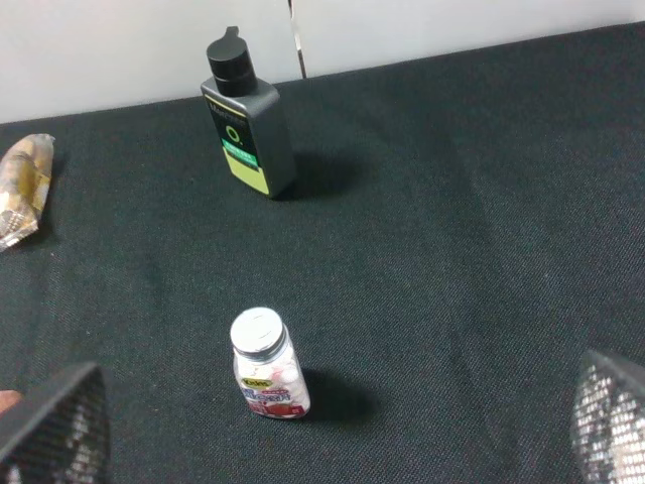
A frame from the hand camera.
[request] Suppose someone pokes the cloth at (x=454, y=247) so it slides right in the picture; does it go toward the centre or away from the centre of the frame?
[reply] away from the centre
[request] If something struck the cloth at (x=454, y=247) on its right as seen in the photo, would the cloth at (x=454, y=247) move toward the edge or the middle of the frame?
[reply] the middle
